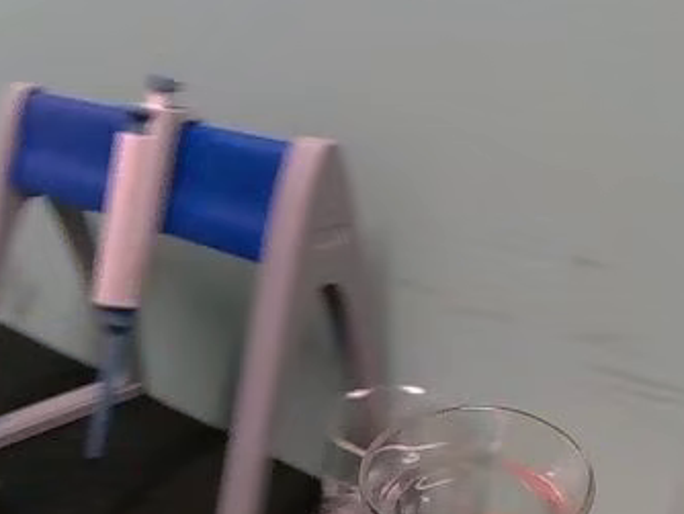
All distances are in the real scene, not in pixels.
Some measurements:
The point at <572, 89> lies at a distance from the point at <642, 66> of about 4.0cm.
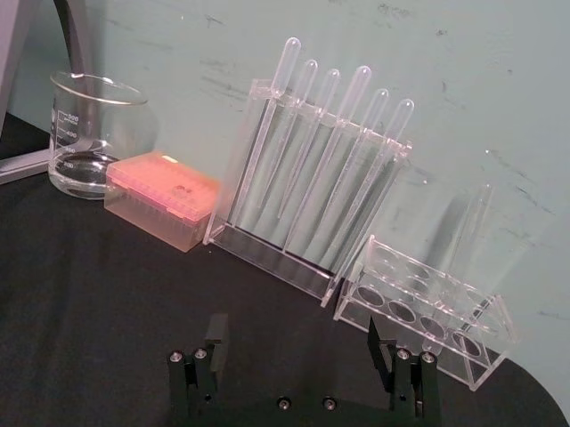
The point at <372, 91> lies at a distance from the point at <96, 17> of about 33.8cm.
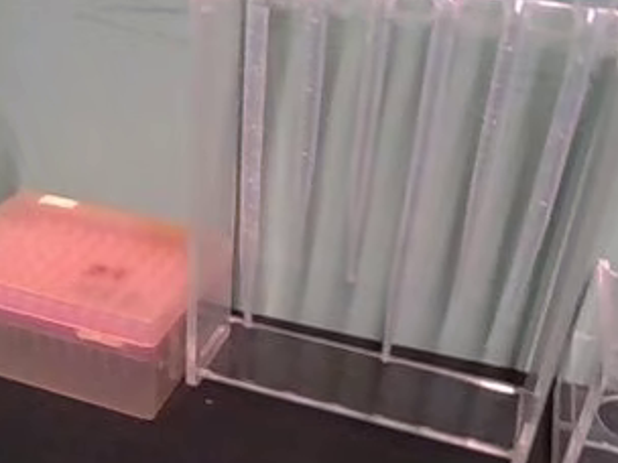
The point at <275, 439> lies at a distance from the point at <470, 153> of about 14.9cm.
